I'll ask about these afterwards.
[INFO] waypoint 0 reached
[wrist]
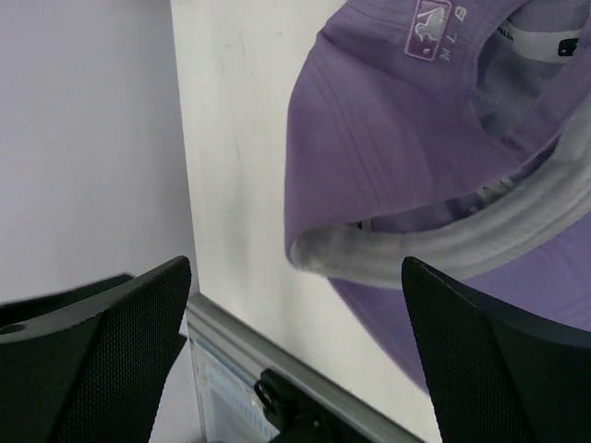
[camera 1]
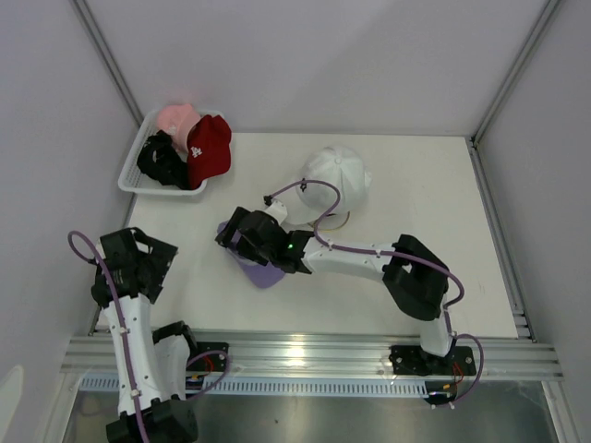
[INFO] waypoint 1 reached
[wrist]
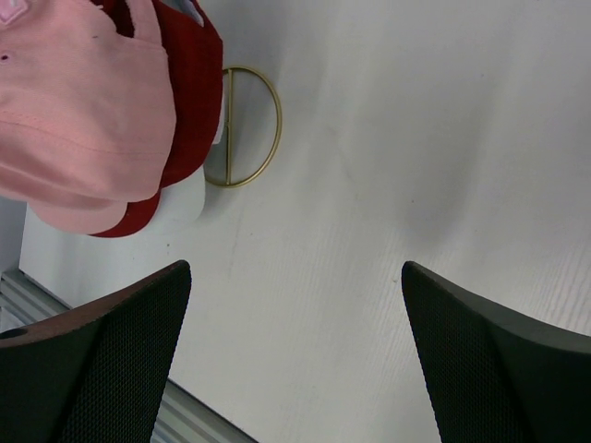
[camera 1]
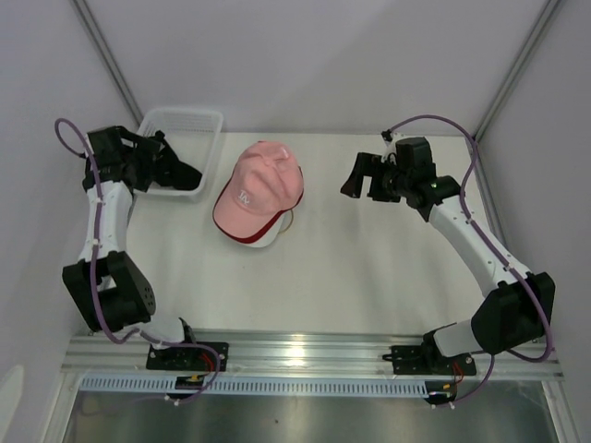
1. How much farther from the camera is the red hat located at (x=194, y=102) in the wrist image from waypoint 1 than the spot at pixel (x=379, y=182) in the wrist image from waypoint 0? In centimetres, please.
8.3 centimeters
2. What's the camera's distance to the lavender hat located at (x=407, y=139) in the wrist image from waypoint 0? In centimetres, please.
Around 16.2 centimeters
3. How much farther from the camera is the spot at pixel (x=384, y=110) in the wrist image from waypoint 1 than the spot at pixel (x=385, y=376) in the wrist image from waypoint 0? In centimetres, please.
5.2 centimeters
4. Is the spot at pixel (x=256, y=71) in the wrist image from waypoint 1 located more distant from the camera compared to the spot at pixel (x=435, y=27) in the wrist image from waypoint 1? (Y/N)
Y
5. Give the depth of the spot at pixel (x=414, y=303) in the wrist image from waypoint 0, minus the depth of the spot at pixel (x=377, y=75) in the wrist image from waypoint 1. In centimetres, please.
-20.7 centimeters
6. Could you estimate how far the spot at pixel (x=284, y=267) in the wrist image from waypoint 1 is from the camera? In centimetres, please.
Around 40.1 centimeters
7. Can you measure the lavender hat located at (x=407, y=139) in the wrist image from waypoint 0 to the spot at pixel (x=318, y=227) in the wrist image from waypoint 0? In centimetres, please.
Around 5.6 centimeters
